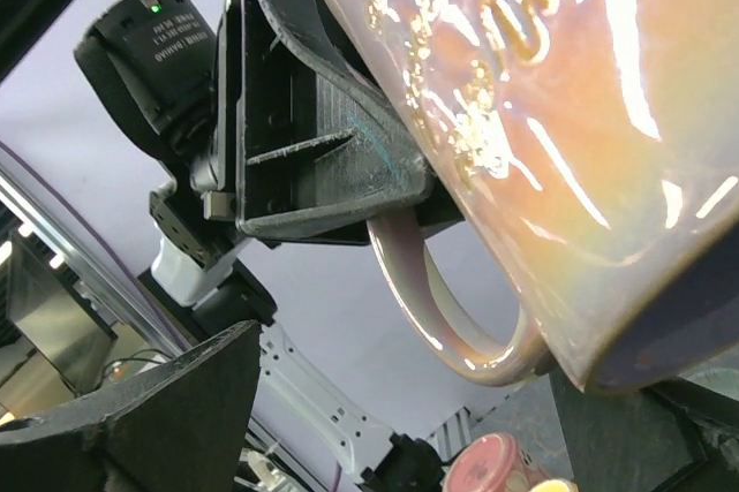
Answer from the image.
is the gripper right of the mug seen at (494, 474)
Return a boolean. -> False
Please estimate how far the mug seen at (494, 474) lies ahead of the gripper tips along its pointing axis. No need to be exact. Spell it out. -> Five centimetres
